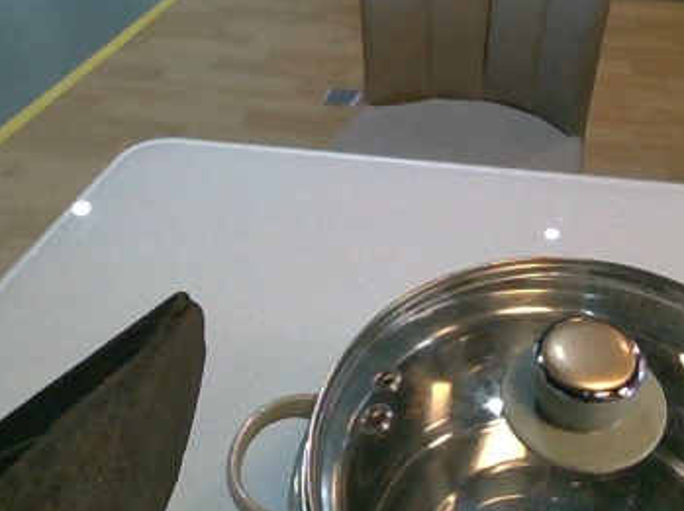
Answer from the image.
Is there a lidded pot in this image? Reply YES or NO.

YES

